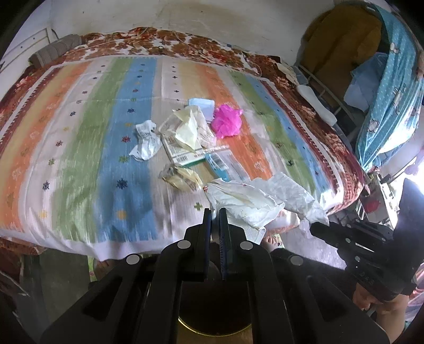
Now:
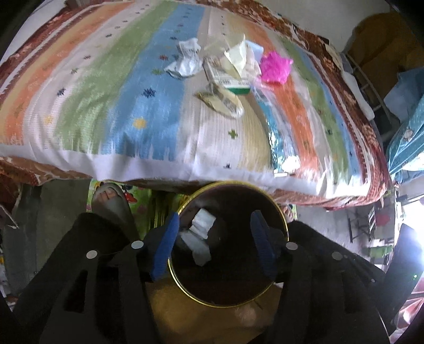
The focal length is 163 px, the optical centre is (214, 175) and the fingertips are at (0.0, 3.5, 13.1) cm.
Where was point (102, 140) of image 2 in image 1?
[96, 232]
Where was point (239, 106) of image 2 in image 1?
[197, 183]
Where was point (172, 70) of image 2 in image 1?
[135, 155]
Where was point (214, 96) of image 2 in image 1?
[176, 176]
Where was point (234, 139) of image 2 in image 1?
[200, 210]
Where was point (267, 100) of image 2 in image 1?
[223, 164]
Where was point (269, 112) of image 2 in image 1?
[226, 176]
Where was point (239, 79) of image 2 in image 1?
[194, 152]
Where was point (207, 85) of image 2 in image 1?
[168, 168]
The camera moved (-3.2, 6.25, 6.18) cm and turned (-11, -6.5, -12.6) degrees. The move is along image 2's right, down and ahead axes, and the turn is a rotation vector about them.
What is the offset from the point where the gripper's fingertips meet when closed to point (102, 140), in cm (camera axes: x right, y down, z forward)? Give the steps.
Match in image 1: (96, 232)
Lens distortion: too large to triangulate
Estimated depth ≈ 19.6 cm
Right of the camera ≈ -16.5 cm
Down from the camera ≈ -5.1 cm
Offset = (right, down, depth) − fingertips = (-16.5, -5.1, 19.6) − (0.0, 3.5, 13.1) = (-16.5, -8.6, 6.5) cm
Would closing now pinch that exact spot? no
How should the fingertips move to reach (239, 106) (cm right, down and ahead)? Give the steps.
Match in image 1: (197, 183)
Lens distortion: too large to triangulate
Estimated depth ≈ 24.4 cm
Right of the camera ≈ 4.0 cm
Down from the camera ≈ -11.1 cm
Offset = (right, down, depth) − fingertips = (4.0, -11.1, 24.4) − (0.0, 3.5, 13.1) = (4.0, -14.6, 11.3) cm
Would closing now pinch that exact spot? no
